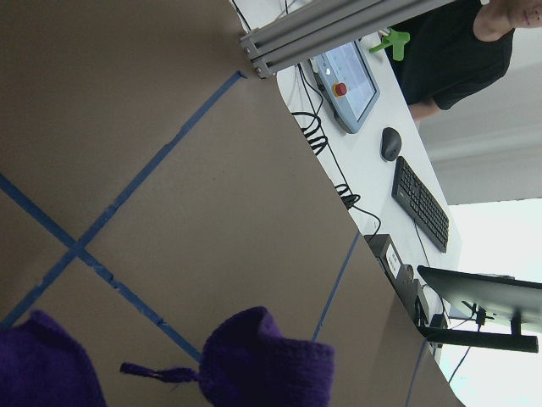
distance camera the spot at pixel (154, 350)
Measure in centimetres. 44.4 centimetres or so.
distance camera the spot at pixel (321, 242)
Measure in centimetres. 70.9 centimetres or so.
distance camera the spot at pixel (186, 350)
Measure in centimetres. 47.5 centimetres or so.
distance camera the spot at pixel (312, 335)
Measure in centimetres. 66.5 centimetres or so.
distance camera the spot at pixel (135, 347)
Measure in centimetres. 42.7 centimetres or so.
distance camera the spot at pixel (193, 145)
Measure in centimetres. 51.1 centimetres or so.
